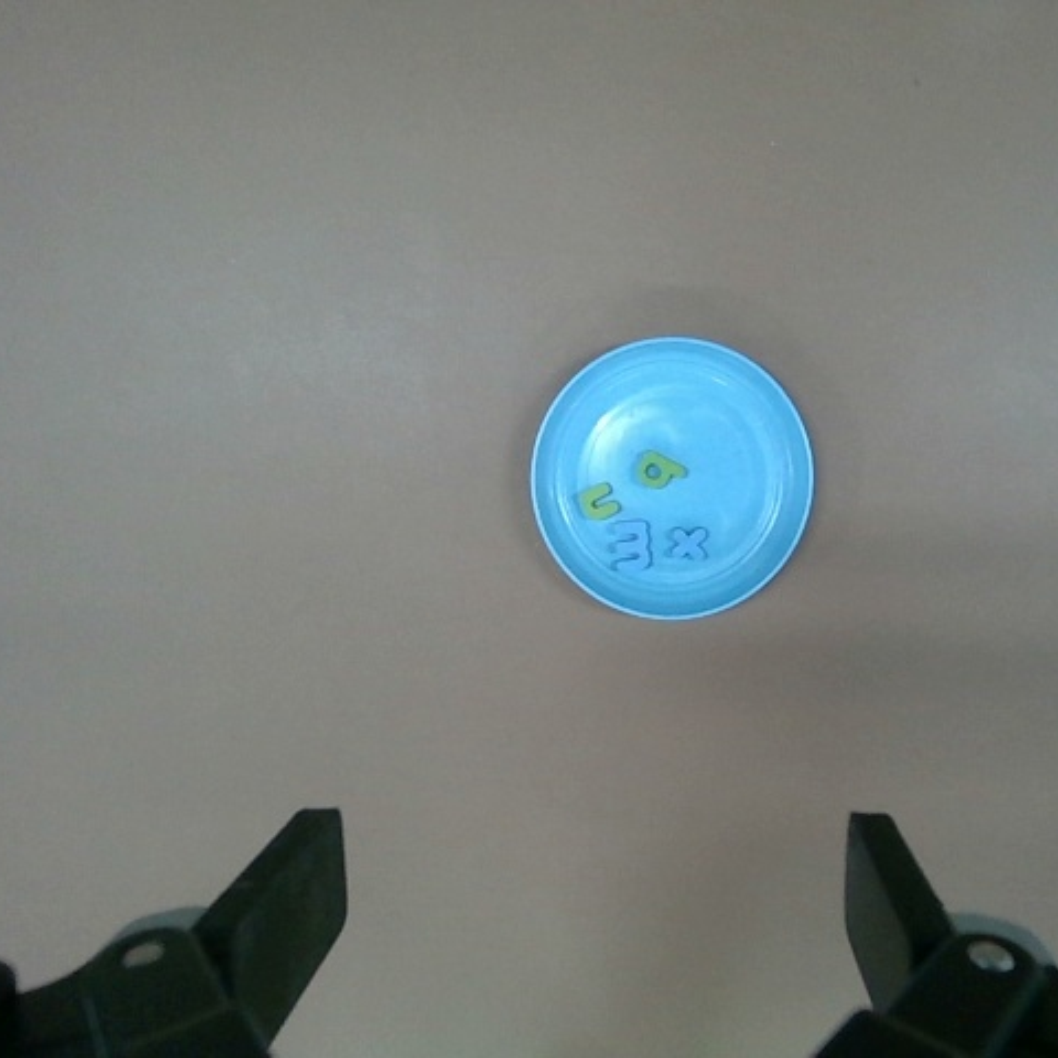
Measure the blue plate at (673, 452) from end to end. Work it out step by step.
Real size ≈ 19.8 cm
Endpoints: (672, 338), (672, 618)
Size in pixels = 618 − 338 = 280 px
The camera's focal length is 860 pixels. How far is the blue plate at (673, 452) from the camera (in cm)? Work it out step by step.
Depth = focal length × real size ÷ size in pixels = 860 × 19.8 ÷ 280 = 60.8 cm
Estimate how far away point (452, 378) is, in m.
0.61
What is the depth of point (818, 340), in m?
0.62
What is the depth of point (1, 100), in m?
0.58
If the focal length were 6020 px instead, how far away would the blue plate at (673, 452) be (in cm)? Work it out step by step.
Depth = focal length × real size ÷ size in pixels = 6020 × 19.8 ÷ 280 = 425.7 cm
